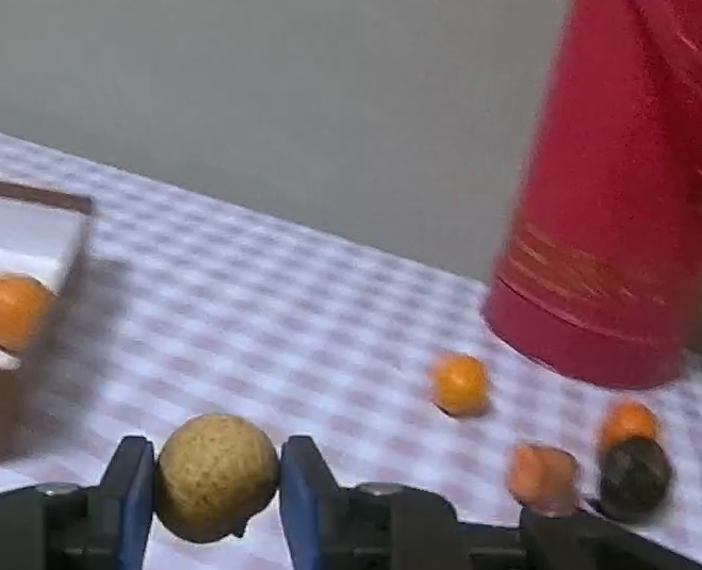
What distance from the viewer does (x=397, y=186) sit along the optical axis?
663 mm

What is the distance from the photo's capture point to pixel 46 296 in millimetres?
366

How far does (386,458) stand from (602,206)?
0.717 ft

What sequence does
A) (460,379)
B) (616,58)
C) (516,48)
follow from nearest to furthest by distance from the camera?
1. (460,379)
2. (616,58)
3. (516,48)

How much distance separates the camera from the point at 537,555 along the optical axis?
9.0 centimetres

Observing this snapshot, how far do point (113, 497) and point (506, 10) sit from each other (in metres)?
0.57

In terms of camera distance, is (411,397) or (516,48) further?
(516,48)

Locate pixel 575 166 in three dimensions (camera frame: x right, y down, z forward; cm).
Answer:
(14.4, -7.3, 48.6)

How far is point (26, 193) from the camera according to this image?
0.45 metres

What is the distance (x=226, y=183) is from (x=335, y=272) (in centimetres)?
17.9

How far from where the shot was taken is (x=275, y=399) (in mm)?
397

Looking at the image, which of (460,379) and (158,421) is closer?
(158,421)

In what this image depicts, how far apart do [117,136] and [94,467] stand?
474 mm

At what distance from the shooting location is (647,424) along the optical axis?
0.39 metres

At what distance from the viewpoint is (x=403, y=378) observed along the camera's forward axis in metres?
0.45

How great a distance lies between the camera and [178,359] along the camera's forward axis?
408mm

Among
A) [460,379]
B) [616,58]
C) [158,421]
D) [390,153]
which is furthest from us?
[390,153]

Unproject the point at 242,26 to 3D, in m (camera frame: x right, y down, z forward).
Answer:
(-0.089, -0.222, 0.652)

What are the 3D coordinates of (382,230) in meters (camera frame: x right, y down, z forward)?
(0.028, -0.046, 0.677)

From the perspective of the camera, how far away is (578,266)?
1.616 feet

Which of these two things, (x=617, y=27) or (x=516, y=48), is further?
(x=516, y=48)

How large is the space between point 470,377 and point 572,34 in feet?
0.78

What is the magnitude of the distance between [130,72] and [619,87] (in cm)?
44.3
